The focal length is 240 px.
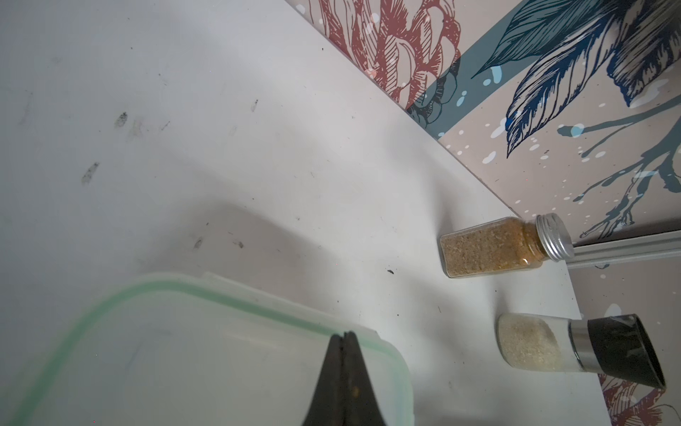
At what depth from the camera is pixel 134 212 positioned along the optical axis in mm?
135

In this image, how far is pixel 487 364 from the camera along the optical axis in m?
0.290

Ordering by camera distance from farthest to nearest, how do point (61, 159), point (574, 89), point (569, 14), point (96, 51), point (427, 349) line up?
point (574, 89) → point (569, 14) → point (427, 349) → point (96, 51) → point (61, 159)

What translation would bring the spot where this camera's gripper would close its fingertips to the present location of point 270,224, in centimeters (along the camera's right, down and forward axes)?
(-5.2, -3.9, 8.5)

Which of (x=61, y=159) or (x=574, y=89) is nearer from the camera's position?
(x=61, y=159)

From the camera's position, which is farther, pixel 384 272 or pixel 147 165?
pixel 384 272

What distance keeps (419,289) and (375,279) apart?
0.066 m

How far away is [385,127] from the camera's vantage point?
0.314m

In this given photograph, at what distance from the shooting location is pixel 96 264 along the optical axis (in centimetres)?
12.0

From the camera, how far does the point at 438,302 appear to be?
0.271 meters

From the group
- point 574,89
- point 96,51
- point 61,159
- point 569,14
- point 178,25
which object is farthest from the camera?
point 574,89

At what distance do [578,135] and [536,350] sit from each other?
0.364 metres

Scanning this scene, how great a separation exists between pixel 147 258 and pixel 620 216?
89.8 cm

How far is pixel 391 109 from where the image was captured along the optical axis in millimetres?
337

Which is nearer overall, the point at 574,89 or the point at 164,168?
the point at 164,168

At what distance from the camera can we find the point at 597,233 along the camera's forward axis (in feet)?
2.074

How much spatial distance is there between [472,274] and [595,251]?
642 millimetres

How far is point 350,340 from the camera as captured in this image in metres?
0.088

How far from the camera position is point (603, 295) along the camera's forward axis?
60.6 cm

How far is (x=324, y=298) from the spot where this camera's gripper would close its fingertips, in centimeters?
9.5

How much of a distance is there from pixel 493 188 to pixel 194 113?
22.50 inches

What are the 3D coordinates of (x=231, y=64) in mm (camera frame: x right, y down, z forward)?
(-92, -115, 203)

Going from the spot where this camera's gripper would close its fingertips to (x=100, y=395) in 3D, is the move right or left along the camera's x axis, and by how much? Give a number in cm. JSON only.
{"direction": "left", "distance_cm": 10.7}

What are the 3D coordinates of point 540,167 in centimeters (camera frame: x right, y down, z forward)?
(41.1, -7.8, 48.6)

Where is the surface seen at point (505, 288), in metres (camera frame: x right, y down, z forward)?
(0.266, 0.120, 0.380)

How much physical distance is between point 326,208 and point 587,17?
0.393 metres

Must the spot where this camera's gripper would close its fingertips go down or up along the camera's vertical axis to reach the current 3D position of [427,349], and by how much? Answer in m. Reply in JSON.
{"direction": "down", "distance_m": 0.081}
